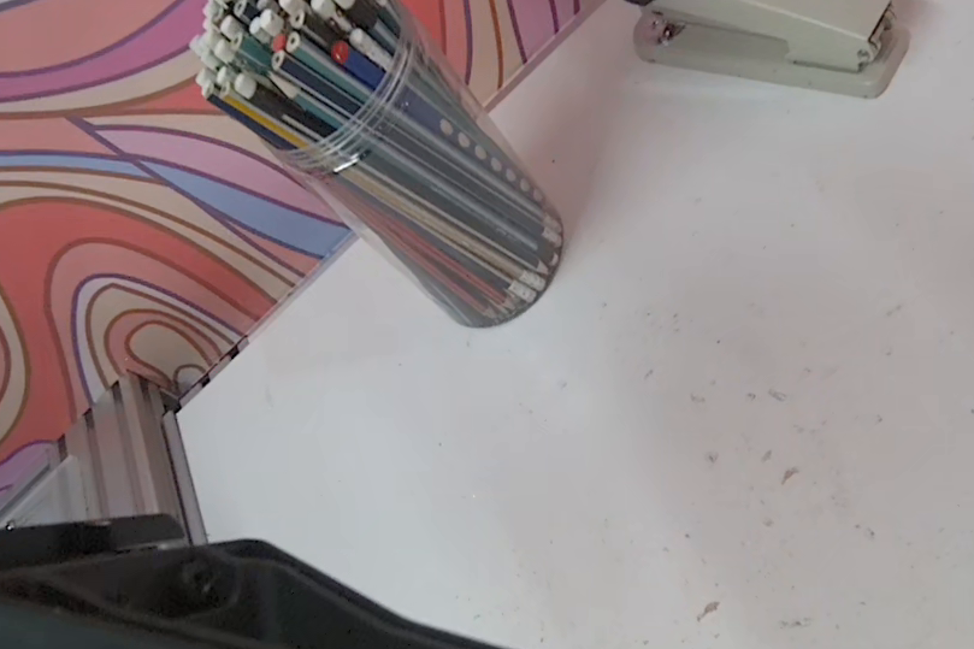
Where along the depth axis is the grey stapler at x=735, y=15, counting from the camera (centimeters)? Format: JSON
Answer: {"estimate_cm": 40.1}
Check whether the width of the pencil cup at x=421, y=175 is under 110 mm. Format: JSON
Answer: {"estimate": true}
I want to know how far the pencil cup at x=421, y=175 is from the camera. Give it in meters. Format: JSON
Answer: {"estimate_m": 0.367}
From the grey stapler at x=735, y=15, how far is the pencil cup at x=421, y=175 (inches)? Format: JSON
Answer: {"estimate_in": 6.9}
